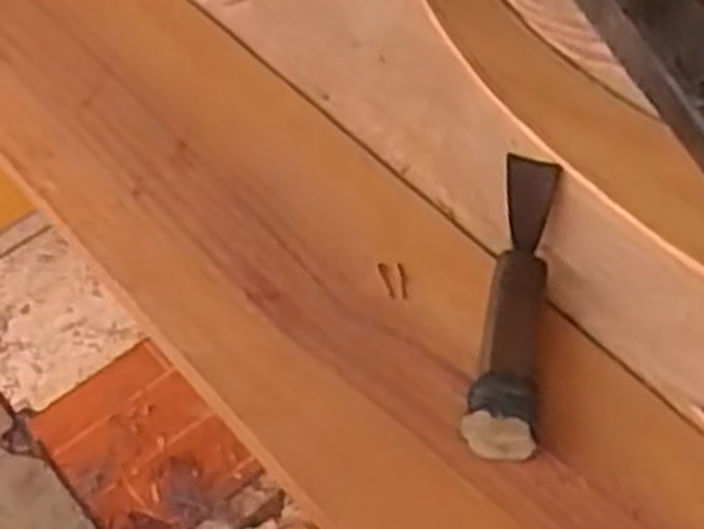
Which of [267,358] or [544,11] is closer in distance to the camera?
[267,358]

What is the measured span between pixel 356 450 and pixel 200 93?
285 millimetres

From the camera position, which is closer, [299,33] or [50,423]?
[299,33]

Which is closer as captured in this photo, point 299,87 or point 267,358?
point 267,358

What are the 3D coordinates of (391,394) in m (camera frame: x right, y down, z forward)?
(0.022, 0.072, 0.554)

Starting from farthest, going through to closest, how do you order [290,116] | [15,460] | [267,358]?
[15,460], [290,116], [267,358]

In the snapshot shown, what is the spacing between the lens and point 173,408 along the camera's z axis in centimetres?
154.3

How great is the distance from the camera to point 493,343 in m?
0.565

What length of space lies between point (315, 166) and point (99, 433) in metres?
1.006

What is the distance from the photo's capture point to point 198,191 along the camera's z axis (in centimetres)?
63.8

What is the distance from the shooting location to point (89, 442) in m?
1.524

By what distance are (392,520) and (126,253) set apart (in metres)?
0.232

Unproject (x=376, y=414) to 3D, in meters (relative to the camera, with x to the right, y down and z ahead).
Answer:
(0.013, 0.081, 0.544)

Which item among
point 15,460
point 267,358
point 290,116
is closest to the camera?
point 267,358

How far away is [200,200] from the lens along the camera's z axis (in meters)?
0.635

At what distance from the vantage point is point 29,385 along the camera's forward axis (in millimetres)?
1568

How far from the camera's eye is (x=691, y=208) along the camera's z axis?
626 millimetres

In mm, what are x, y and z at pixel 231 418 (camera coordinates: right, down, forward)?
(-66, 85, 552)

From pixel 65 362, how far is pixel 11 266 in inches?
7.92

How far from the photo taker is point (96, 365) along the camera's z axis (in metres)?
1.593

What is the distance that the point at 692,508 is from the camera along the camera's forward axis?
1.703 ft

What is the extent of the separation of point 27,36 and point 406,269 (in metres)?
0.334

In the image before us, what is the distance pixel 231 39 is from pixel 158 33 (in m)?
0.054
